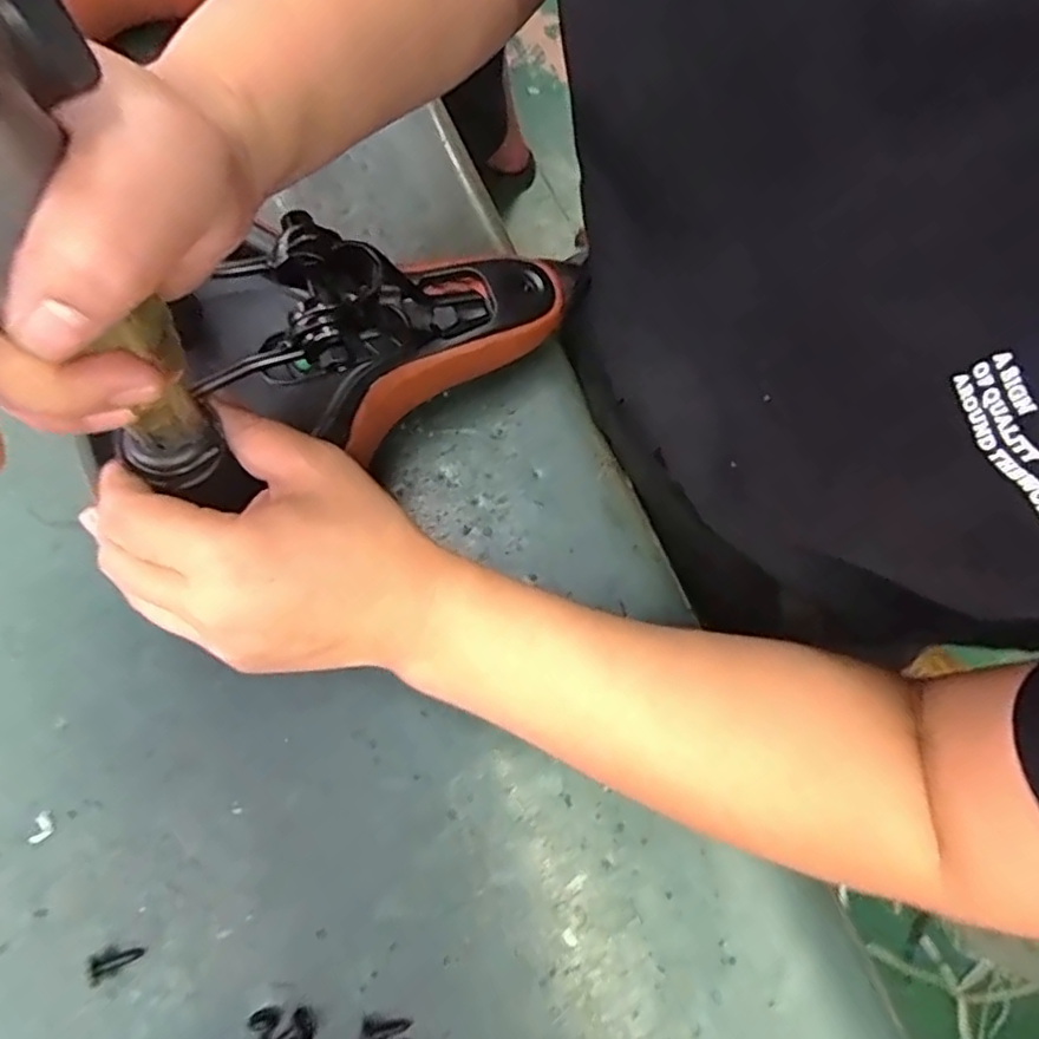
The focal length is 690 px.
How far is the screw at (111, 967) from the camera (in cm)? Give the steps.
Endpoints: (88, 979), (145, 947)
True span ~ 2.9 cm
Span in the image = sqrt((145 - 88)**2 + (979 - 947)**2) = 65 px
Distance = focal length * true span / span in the image = 690 * 2.9 / 65 = 30.8 cm
